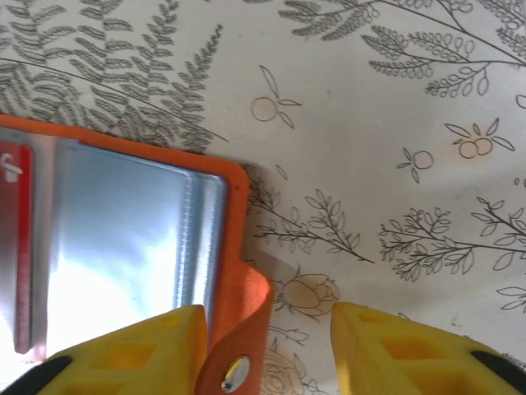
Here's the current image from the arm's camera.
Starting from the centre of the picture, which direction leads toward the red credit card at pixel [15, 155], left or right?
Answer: Left.
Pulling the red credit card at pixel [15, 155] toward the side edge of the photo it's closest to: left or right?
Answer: Left.
